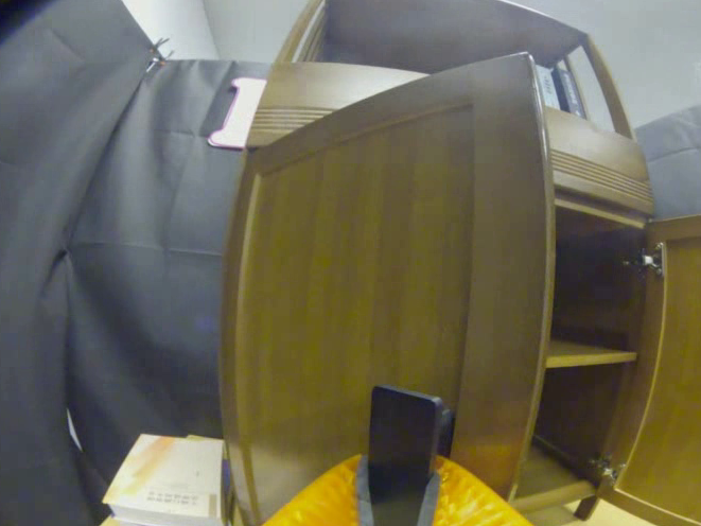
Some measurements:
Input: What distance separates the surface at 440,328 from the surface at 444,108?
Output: They're about 8.1 centimetres apart.
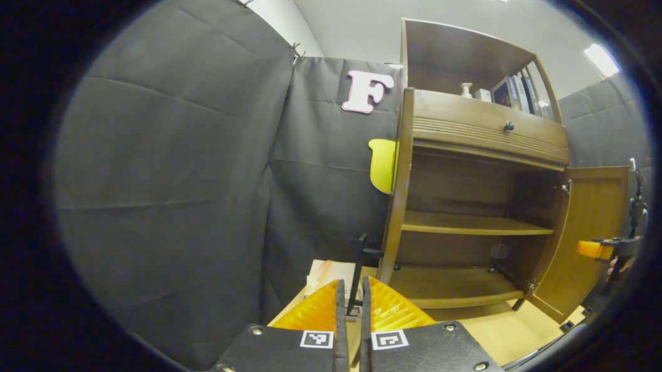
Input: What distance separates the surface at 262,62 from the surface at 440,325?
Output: They're about 53.6 centimetres apart.
